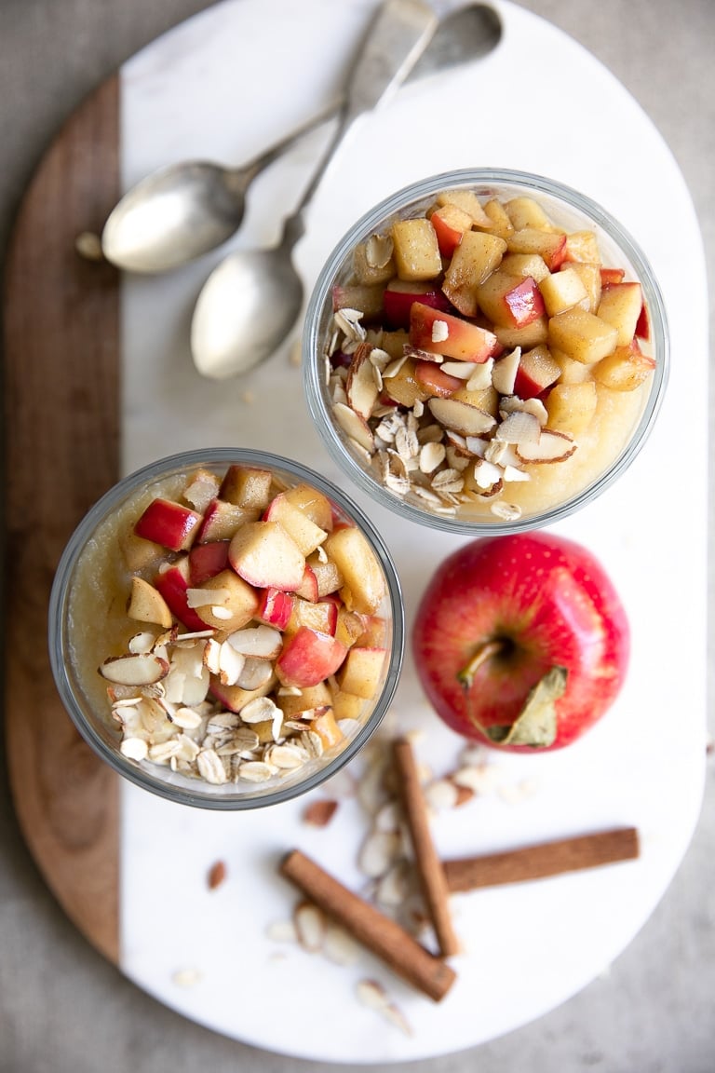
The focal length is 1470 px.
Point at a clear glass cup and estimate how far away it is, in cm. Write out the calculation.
Location: (546, 478)
Edges: (463, 171), (511, 529)
Span in pixels = sqrt((511 - 463)**2 + (529 - 171)**2) = 361 px
True span ~ 11.2 cm
Depth = focal length * true span / span in pixels = 1470 * 11.2 / 361 = 45.6 cm
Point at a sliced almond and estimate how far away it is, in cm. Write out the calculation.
Location: (362, 382)
Edges: (361, 416), (362, 344)
Span in pixels = sqrt((362 - 361)**2 + (416 - 344)**2) = 72 px
True span ~ 2.2 cm
Depth = focal length * true span / span in pixels = 1470 * 2.2 / 72 = 44.9 cm
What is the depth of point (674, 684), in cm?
52.5
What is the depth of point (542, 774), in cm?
52.6
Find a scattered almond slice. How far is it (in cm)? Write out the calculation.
Location: (134, 670)
Edges: (100, 671), (168, 668)
Span in pixels = sqrt((168 - 100)**2 + (671 - 668)**2) = 68 px
True span ~ 2.0 cm
Depth = focal length * true span / span in pixels = 1470 * 2.0 / 68 = 43.2 cm
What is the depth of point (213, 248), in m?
0.513
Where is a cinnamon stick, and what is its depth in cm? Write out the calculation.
Location: (424, 848)
Edges: (398, 739), (451, 955)
Span in pixels = sqrt((451 - 398)**2 + (955 - 739)**2) = 222 px
True span ~ 7.9 cm
Depth = focal length * true span / span in pixels = 1470 * 7.9 / 222 = 52.3 cm
